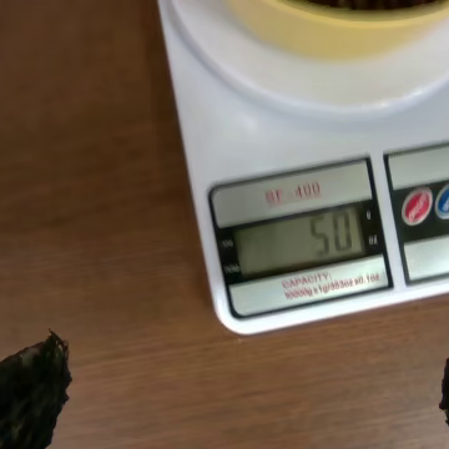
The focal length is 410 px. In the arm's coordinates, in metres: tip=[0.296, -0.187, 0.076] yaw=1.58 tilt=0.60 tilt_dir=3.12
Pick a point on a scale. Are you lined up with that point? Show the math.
Scale: at (363, 213)
Spot straight below the gripper: (255, 332)
Gap right in the picture ≈ 0.044 m
Gap up in the picture ≈ 0.049 m
Picture right, in the arm's axes = (cos(yaw), sin(yaw)) = (cos(1.58), sin(1.58)) = (-0.009, 1.000)
Picture up, in the arm's axes = (-sin(yaw), cos(yaw)) = (-1.000, -0.009)
Move = gap right · picture right + gap up · picture up = 0.044 · (-0.009, 1.000) + 0.049 · (-1.000, -0.009) = (-0.049, 0.044) m
Goal = tip + move = (0.296, -0.187) + (-0.049, 0.044) = (0.247, -0.143) m
Distance to move = √((-0.049)² + 0.044²) = 0.066 m
Lined up (within 0.02 m)? 0.066 ≥ 0.02, so no
